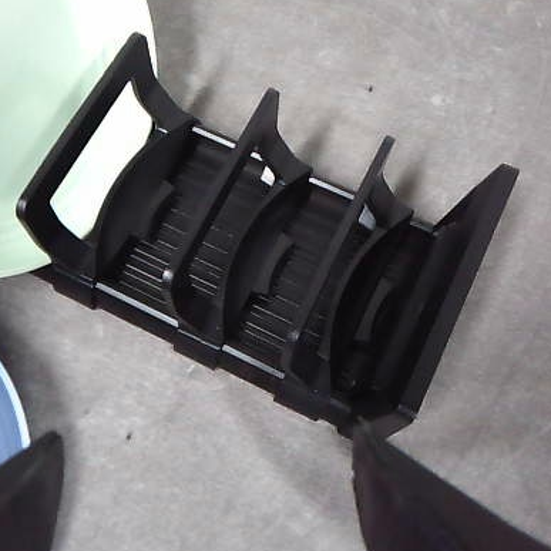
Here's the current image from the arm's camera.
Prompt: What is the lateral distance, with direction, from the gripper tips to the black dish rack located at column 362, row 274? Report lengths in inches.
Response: Just about 3in to the right.

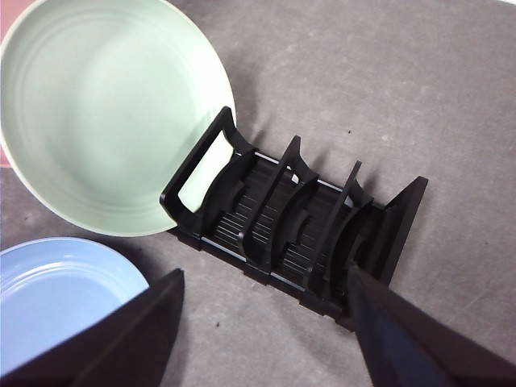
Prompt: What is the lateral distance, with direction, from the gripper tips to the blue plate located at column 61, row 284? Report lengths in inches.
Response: Just about 7in to the left.

